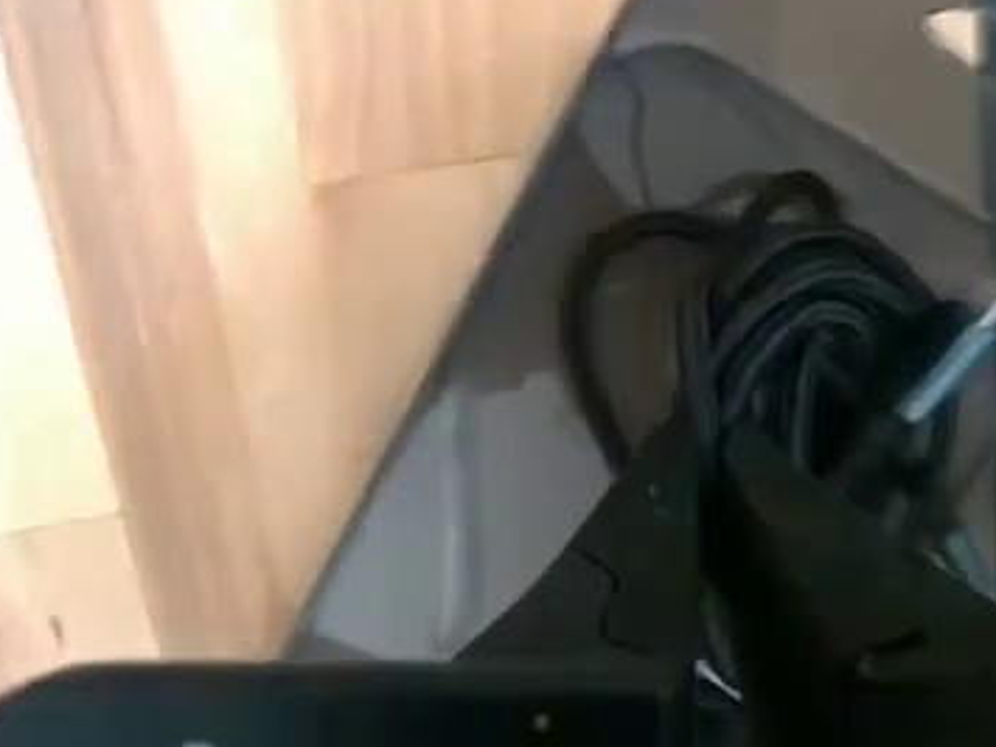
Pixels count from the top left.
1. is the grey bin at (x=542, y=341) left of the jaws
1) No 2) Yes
2) Yes
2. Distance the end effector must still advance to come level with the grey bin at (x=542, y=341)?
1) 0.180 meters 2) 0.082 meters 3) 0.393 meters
2) 0.082 meters
